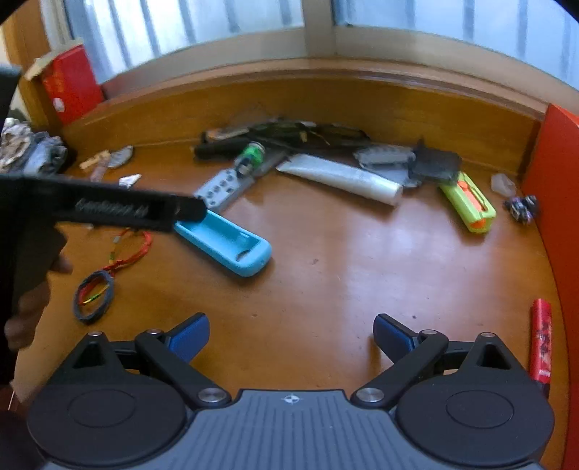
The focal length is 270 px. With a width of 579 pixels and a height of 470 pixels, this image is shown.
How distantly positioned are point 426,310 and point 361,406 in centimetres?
13.3

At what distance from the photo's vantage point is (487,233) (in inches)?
7.80

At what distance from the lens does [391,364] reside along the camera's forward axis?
14.5 centimetres

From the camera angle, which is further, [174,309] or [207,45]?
[207,45]

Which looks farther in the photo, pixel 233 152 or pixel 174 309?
pixel 233 152

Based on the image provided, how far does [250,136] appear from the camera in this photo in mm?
296

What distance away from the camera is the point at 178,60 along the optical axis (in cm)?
39.2

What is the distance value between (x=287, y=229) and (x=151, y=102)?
0.333 m

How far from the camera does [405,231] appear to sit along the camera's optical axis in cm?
21.1

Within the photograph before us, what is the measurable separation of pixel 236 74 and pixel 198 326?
0.320 meters

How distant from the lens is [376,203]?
23.7cm

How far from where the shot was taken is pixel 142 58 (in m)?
0.497

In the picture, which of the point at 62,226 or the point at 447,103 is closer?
the point at 447,103

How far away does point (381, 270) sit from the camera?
0.190 meters

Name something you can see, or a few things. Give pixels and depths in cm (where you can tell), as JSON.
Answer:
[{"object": "orange box wall", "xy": [557, 181]}, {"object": "dark blue ring", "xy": [94, 297]}, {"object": "red bracelet", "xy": [130, 250]}, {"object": "blue case", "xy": [224, 242], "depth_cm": 22.1}, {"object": "yellow-green cutter", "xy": [469, 203], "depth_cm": 20.1}]

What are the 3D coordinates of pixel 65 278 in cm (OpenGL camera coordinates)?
(-26.1, -3.1, -22.6)

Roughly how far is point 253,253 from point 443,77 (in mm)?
295

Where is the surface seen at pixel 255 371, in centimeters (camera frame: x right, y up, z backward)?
(-2.3, -7.4, -15.3)
